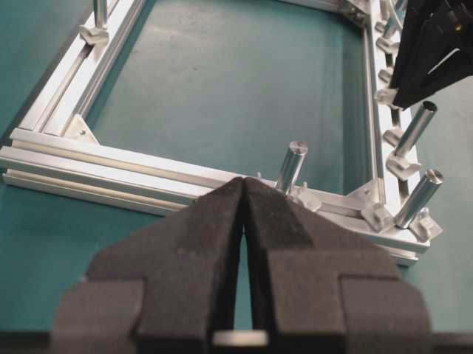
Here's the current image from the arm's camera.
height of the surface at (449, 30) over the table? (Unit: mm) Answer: 149 millimetres
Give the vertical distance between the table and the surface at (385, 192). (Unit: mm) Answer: 24 millimetres
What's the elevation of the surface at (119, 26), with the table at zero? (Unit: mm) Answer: 25 millimetres
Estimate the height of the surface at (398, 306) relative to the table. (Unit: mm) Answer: 238 millimetres
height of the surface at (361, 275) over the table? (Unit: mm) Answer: 236 millimetres
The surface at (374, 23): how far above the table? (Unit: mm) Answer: 29 millimetres
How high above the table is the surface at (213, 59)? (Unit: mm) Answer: 0 millimetres
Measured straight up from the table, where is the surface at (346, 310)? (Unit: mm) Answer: 237 millimetres
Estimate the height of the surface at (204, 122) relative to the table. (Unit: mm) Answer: 0 millimetres
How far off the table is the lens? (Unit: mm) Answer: 291 millimetres
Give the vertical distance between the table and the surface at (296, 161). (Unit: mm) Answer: 68 millimetres
